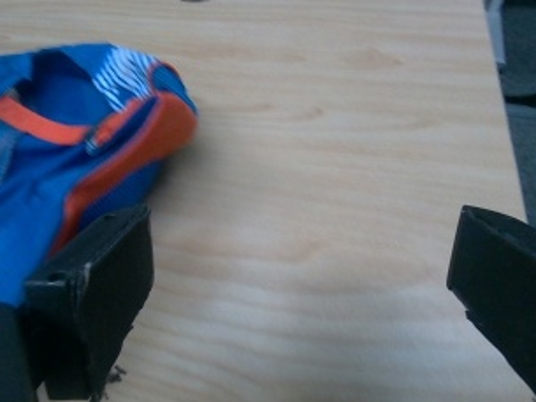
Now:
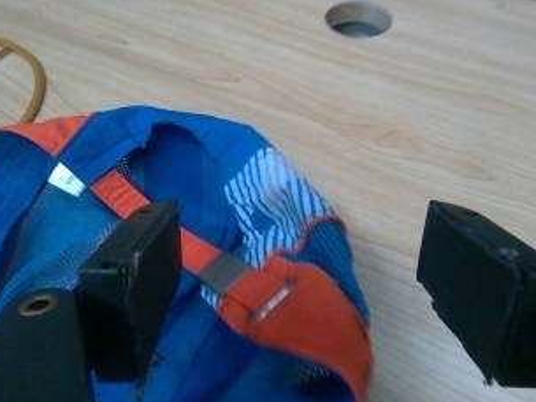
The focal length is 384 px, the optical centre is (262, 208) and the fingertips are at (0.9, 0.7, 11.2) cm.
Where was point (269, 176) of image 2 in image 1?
[122, 57]
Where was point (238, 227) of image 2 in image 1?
[110, 107]
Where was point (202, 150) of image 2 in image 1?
[81, 77]
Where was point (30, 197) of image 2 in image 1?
out of view
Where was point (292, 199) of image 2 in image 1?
[137, 63]
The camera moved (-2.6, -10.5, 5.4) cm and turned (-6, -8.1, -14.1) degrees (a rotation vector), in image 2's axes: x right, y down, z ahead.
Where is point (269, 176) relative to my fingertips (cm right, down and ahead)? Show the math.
Match in image 1: (122, 57)
Lens distortion: small
Without the rotation = (122, 57) rotated by (6, 8.1, 14.1) degrees = (221, -9)
Disparity in y = -9 - 176 = -185 px
Pixels from centre = -9 - 208 = -217 px
Depth = (focal length * move down - pixels from centre * move ahead) / disparity = (384 * (-10.5) - (-217) * 5.4) / (-185) = (-4032 - (-1171.8)) / (-185) = -2860.2 / (-185) = 15.5 cm
Right of the camera = (x - centre x) * depth / focal length = (269 - 262) * 15.5 / 384 = 0.3 cm
Down from the camera = (y - centre y) * depth / focal length = (176 - 208) * 15.5 / 384 = -1.3 cm
Offset = (right, down, depth) - fingertips = (0.3, -1.3, 15.5) - (0.9, 0.7, 11.2) = (-0.6, -2.0, 4.3) cm
Would the fingertips close on that exact spot? no
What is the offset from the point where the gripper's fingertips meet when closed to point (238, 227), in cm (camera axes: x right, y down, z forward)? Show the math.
Match in image 1: (110, 107)
Lens distortion: small
Without the rotation = (110, 107) rotated by (6, 8.1, 14.1) degrees = (198, 40)
Disparity in y = 40 - 227 = -187 px
Pixels from centre = 40 - 208 = -168 px
Depth = (focal length * move down - pixels from centre * move ahead) / disparity = (384 * (-10.5) - (-168) * 5.4) / (-187) = (-4032 - (-907.2)) / (-187) = -3124.8 / (-187) = 16.7 cm
Right of the camera = (x - centre x) * depth / focal length = (238 - 262) * 16.7 / 384 = -1.0 cm
Down from the camera = (y - centre y) * depth / focal length = (227 - 208) * 16.7 / 384 = 0.8 cm
Offset = (right, down, depth) - fingertips = (-1.0, 0.8, 16.7) - (0.9, 0.7, 11.2) = (-1.9, 0.1, 5.5) cm
Would the fingertips close on that exact spot? no
